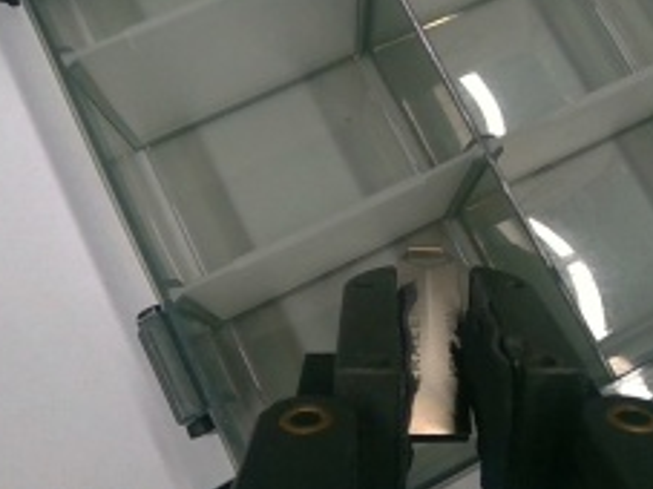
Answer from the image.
What's the range from the camera to the point at x=12, y=289 in millimetres? Just the number.
152
What's the range from the camera to the dividers at x=329, y=231 in millimetres? Just the number.
112
What's the range from the camera to the point at x=366, y=122 in millimetres? Just the number.
158
What's the range from the camera to the point at x=303, y=335 in millimetres? Just the number.
146
What's the range from the camera to the point at x=300, y=171 in millimetres? Just the number.
156
What's the range from the camera to the point at x=41, y=430 in millimetres? Just the number.
144
Given 200 millimeters, is the point at x=559, y=165 nearer the camera than that? Reply YES or NO.
YES
The point at x=18, y=50 closer than 80 millimeters to the lens? Reply YES or NO.
NO
